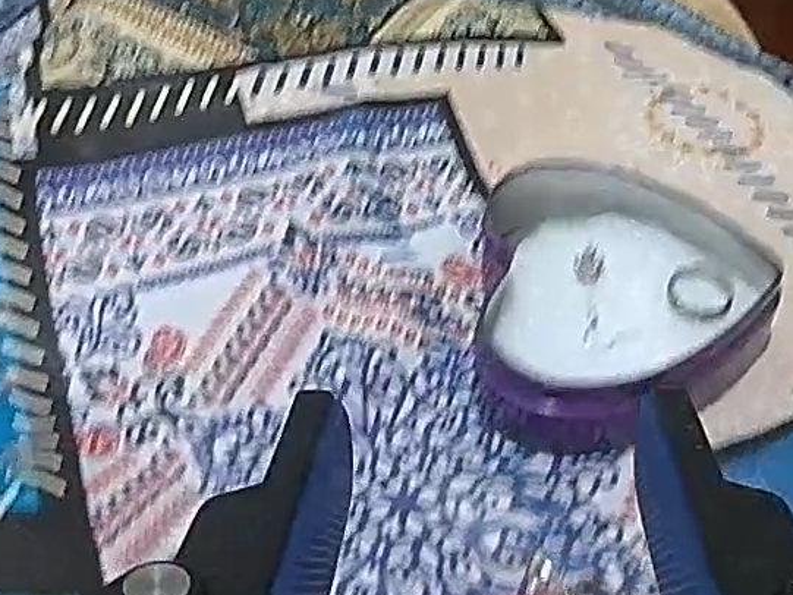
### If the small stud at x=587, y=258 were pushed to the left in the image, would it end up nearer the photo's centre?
Yes

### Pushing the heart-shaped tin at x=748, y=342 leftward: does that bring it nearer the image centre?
Yes

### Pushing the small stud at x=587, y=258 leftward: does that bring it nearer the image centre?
Yes

